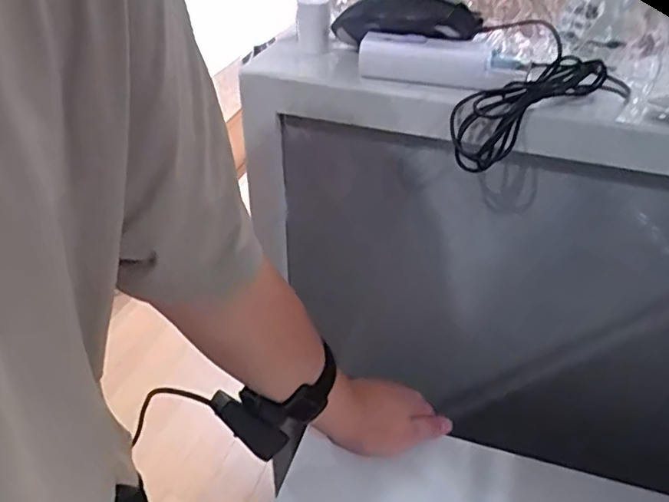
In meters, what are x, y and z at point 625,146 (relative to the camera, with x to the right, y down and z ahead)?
(0.204, -0.073, 0.409)

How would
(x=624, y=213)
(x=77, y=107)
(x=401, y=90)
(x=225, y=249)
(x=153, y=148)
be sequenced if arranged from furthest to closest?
(x=624, y=213)
(x=401, y=90)
(x=225, y=249)
(x=153, y=148)
(x=77, y=107)

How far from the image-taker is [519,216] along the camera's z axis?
0.504 meters

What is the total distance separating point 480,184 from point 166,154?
11.39 inches

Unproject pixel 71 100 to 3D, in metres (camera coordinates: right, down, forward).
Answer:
(-0.106, -0.061, 0.235)

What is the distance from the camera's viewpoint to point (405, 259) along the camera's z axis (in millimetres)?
573

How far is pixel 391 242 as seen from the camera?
0.570 m

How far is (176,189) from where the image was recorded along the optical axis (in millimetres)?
299

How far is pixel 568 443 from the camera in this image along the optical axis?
28.08 inches

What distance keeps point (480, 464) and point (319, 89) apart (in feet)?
1.204

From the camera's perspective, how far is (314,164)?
0.536 meters

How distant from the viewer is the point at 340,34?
49.1cm

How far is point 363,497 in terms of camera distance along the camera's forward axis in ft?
1.675

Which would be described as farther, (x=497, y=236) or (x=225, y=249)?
(x=497, y=236)

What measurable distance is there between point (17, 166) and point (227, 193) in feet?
0.473

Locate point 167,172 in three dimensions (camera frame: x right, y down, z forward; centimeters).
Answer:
(-8.3, -3.9, 28.9)

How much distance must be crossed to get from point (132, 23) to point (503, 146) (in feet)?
0.953

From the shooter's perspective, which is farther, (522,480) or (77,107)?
(522,480)

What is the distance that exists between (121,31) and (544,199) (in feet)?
1.169

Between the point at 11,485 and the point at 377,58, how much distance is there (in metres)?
0.371

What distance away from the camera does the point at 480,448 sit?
0.550m

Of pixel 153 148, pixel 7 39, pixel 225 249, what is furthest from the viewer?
pixel 225 249

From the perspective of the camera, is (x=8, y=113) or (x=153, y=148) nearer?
(x=8, y=113)
